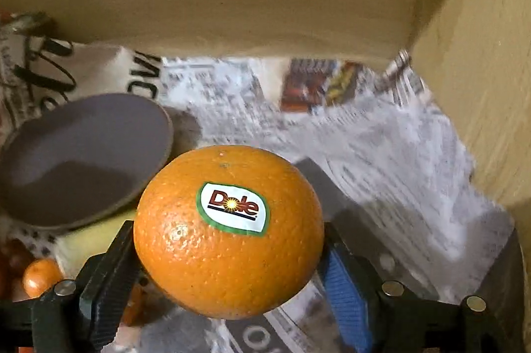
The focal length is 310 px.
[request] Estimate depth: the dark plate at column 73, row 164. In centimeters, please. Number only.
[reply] 28.1
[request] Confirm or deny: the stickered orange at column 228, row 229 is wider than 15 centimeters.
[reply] no
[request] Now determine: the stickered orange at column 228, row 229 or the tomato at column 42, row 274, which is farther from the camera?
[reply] tomato
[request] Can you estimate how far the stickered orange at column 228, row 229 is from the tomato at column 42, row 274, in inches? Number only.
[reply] 6.1
